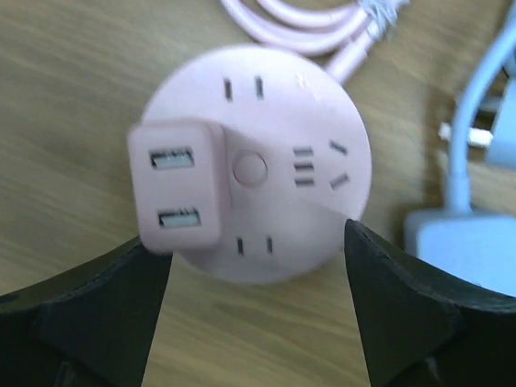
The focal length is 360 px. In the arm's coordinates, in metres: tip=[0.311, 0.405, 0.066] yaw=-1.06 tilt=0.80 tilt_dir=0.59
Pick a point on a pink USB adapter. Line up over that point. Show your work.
Pink USB adapter: at (176, 187)
Going straight down, the gripper lands at: (258, 229)
Offset right in the picture ≈ -0.019 m
Offset up in the picture ≈ 0.022 m
Picture right, in the arm's axes = (cos(yaw), sin(yaw)) = (cos(-1.06), sin(-1.06)) = (0.489, -0.872)
Picture up, in the arm's axes = (-sin(yaw), cos(yaw)) = (0.872, 0.489)
Move = offset right * picture right + offset up * picture up = -0.019 * (0.489, -0.872) + 0.022 * (0.872, 0.489) = (0.010, 0.027) m
New position = tip + move = (0.311, 0.405) + (0.010, 0.027) = (0.321, 0.432) m
Length of the move = sqrt(0.010^2 + 0.027^2) = 0.029 m
Lined up before moving (within 0.02 m)? 0.029 >= 0.02, so no
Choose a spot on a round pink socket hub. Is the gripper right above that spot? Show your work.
Round pink socket hub: at (258, 165)
Going straight down, the gripper lands at: (258, 229)
Offset right in the picture ≈ 0.000 m
Offset up in the picture ≈ 0.027 m
Picture right, in the arm's axes = (cos(yaw), sin(yaw)) = (cos(-1.06), sin(-1.06)) = (0.489, -0.872)
Picture up, in the arm's axes = (-sin(yaw), cos(yaw)) = (0.872, 0.489)
Move = offset right * picture right + offset up * picture up = 0.000 * (0.489, -0.872) + 0.027 * (0.872, 0.489) = (0.024, 0.013) m
New position = tip + move = (0.311, 0.405) + (0.024, 0.013) = (0.335, 0.418) m
Length of the move = sqrt(0.024^2 + 0.013^2) = 0.027 m
Lined up (within 0.02 m)? 0.027 >= 0.02, so no
